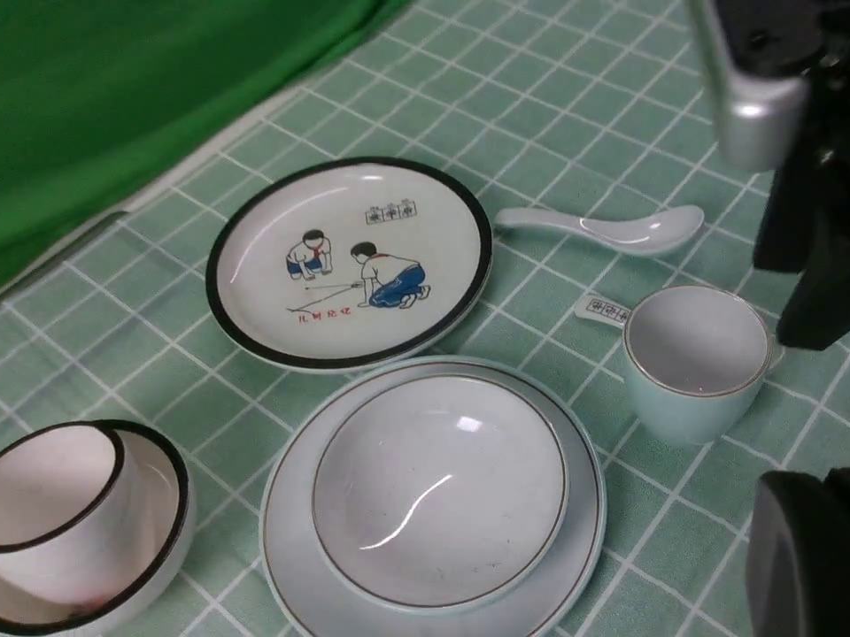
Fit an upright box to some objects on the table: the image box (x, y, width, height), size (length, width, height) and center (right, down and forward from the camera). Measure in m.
- black-rimmed white plate: [206, 157, 286, 216], [0.182, 0.179, 0.021], [-0.049, -0.037, 0.548] m

